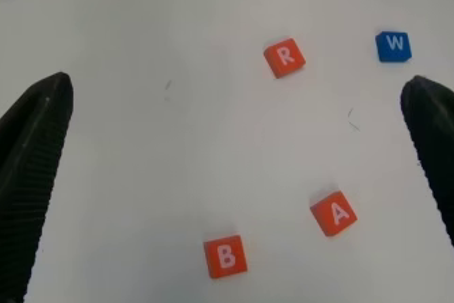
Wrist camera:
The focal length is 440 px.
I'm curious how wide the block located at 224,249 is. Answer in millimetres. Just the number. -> 31
